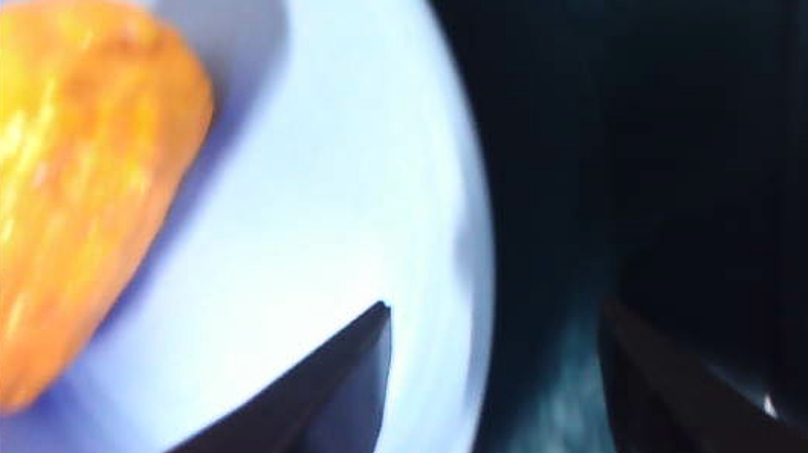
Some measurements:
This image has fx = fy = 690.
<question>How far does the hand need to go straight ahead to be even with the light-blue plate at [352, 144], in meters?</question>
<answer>0.039</answer>
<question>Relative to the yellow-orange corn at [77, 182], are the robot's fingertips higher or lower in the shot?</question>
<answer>Lower.</answer>
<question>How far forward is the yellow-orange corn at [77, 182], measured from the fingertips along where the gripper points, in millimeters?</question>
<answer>24</answer>
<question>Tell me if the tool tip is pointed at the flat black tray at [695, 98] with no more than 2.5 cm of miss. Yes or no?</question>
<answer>No.</answer>
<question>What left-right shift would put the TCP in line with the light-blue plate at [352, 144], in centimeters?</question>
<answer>left 3.2</answer>
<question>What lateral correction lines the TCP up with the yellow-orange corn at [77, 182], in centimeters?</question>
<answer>left 8.5</answer>
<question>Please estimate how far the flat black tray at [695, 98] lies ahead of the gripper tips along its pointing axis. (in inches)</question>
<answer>0.5</answer>
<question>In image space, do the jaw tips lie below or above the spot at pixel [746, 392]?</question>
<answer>Above.</answer>
